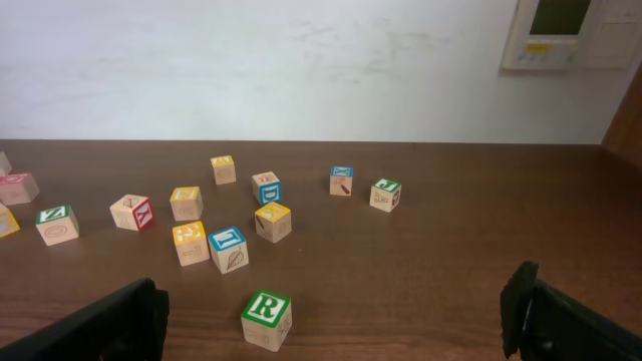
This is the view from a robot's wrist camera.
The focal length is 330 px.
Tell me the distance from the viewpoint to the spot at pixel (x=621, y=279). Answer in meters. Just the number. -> 0.329
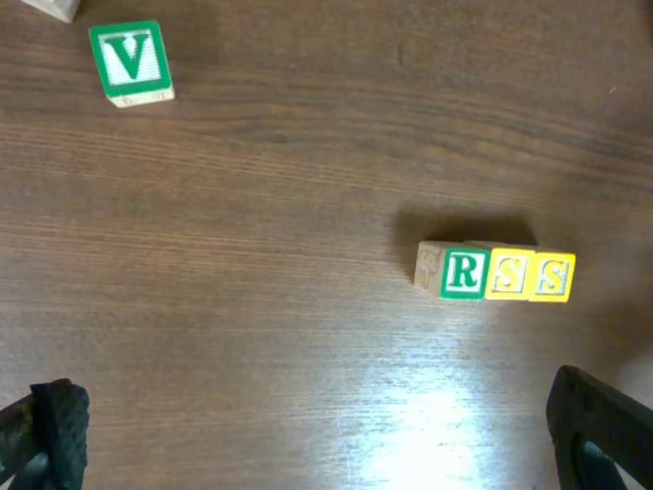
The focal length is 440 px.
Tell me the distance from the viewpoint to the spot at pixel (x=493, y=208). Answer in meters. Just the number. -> 0.292
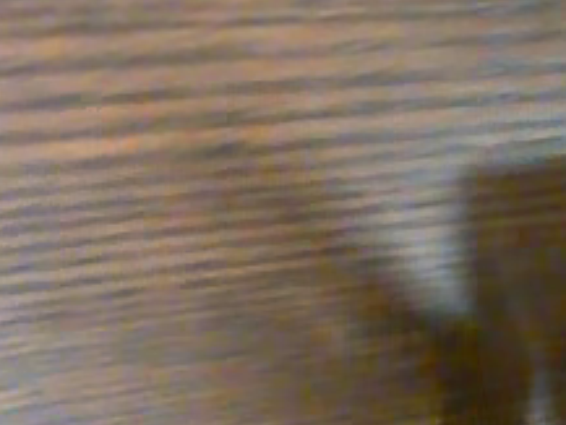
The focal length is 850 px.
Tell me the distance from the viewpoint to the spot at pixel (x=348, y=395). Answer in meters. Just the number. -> 0.090
